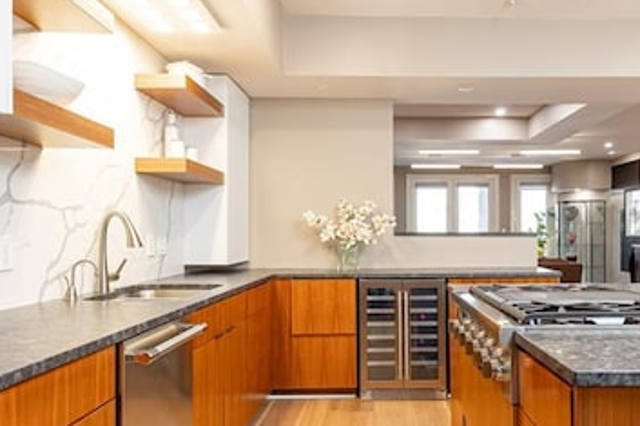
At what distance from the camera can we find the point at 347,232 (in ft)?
13.5

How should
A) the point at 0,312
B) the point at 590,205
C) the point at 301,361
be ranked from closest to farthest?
the point at 0,312 → the point at 301,361 → the point at 590,205

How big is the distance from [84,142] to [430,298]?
2445mm

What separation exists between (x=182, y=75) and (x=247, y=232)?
1540 millimetres

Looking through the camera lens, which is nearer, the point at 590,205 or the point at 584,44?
the point at 584,44

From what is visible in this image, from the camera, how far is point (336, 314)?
3.81 m

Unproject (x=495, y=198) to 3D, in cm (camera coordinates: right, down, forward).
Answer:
(360, -29, 1075)

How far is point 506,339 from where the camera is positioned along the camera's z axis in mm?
1403

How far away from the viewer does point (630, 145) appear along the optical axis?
8.01 metres

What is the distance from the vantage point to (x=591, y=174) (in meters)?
9.74

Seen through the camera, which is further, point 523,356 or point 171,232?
point 171,232

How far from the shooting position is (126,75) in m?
3.00

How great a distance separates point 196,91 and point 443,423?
2.44 meters

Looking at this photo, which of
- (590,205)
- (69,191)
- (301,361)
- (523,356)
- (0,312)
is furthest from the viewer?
(590,205)

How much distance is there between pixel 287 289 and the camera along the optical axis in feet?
12.6

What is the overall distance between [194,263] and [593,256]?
8269 mm

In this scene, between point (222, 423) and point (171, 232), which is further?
point (171, 232)

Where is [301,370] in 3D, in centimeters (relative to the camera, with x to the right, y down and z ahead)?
(-10, 109, 383)

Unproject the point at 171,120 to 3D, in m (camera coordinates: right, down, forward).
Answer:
(-0.86, -0.55, 3.46)

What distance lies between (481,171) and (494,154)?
201cm

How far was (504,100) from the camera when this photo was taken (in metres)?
4.30

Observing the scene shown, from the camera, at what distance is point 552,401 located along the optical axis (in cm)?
112

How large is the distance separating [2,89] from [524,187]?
10.4m
